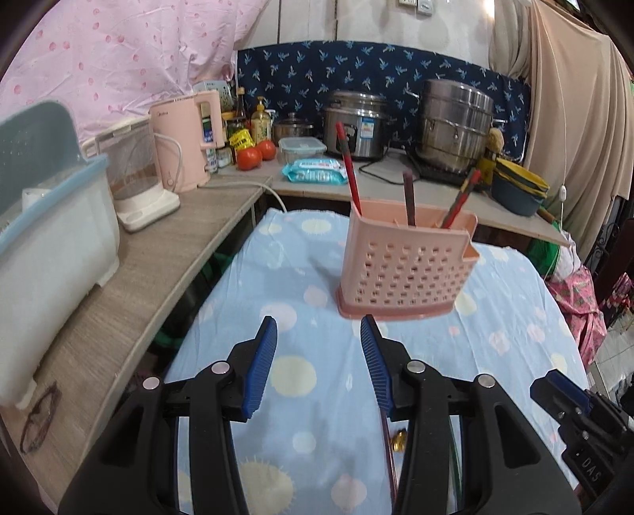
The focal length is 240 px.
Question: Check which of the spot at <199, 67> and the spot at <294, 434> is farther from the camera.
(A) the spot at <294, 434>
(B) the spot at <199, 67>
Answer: B

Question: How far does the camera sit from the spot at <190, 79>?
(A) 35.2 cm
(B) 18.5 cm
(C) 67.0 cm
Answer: C

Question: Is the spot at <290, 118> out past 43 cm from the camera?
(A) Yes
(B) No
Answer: A

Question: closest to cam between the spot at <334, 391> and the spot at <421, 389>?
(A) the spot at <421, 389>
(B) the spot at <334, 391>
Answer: A

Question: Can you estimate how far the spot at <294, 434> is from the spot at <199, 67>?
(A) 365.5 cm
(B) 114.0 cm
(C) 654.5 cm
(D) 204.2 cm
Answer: B

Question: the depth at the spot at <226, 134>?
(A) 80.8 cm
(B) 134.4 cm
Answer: A

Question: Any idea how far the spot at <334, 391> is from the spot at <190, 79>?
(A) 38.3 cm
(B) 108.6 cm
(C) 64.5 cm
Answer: B

